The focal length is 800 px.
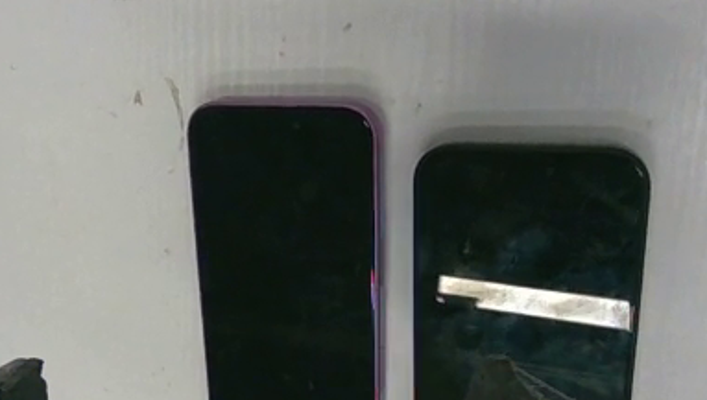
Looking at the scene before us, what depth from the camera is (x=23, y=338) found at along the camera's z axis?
344 millimetres

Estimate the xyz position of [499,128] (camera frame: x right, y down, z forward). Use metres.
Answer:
(0.045, -0.022, 0.264)

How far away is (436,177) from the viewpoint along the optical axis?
265mm

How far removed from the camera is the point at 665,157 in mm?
251

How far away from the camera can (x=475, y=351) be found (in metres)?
0.27

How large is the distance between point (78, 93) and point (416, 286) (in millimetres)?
151

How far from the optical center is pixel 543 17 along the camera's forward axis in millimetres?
253

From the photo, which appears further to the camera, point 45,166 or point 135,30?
point 45,166

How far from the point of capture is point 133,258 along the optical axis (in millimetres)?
316

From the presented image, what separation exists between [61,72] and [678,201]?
8.84 inches

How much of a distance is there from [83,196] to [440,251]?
0.15m

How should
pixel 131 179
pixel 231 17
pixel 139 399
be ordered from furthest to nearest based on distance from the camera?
pixel 139 399
pixel 131 179
pixel 231 17

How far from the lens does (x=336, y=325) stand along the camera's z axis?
285 millimetres

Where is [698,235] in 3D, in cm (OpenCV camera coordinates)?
(10.4, 1.1, 25.3)

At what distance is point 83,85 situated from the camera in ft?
1.00

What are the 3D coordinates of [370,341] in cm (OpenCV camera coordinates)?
(0.5, 5.1, 28.4)

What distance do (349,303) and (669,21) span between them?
13.2cm

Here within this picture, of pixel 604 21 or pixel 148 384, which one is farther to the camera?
pixel 148 384

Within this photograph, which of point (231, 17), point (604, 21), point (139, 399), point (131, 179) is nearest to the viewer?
point (604, 21)

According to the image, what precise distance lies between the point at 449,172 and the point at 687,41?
0.251 ft

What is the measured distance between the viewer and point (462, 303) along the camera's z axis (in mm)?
272

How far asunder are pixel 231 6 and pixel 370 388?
144 mm

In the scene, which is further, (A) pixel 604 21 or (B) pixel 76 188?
(B) pixel 76 188
